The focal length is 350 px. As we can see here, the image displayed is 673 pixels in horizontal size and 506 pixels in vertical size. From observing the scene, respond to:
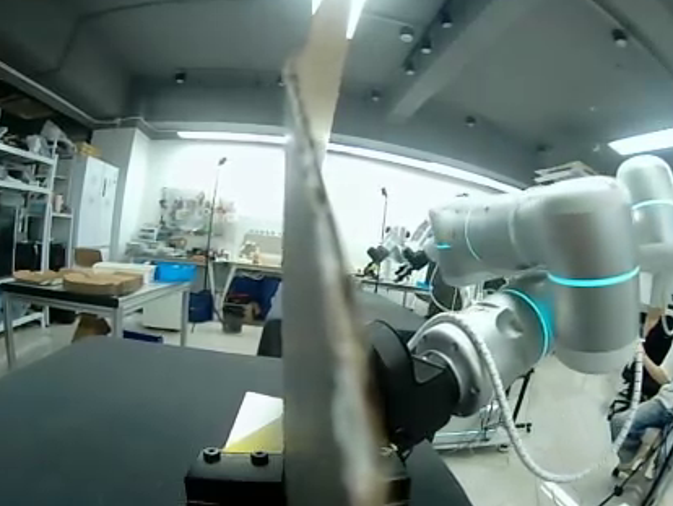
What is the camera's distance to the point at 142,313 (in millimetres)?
3293

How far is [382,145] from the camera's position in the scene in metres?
4.615

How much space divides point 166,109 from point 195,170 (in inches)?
40.42

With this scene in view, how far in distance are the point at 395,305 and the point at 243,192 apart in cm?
348.4

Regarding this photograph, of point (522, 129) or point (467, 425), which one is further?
point (522, 129)

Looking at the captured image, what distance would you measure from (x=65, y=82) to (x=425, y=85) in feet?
12.573

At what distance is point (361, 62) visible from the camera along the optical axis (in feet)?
11.790

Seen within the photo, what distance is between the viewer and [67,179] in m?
2.855

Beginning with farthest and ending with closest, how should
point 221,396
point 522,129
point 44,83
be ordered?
point 522,129 → point 44,83 → point 221,396

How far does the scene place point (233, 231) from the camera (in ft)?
15.419

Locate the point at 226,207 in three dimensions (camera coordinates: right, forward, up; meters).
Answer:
(-1.545, 4.690, 0.678)

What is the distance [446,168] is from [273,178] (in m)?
2.690

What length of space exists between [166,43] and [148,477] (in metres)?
4.273

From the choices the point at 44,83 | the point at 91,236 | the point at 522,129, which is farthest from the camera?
the point at 522,129

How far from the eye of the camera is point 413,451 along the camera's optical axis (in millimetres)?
403

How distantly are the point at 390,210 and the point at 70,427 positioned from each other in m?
5.047

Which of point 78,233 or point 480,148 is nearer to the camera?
point 78,233

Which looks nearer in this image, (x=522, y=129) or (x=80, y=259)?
(x=80, y=259)

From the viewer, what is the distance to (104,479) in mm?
229

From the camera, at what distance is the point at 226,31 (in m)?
3.006

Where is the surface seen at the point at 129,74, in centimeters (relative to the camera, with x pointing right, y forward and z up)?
(-270.9, 361.5, 260.6)

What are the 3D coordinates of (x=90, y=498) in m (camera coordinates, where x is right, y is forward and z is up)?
(-0.228, 0.194, -0.225)

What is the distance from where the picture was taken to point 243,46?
3.327 meters
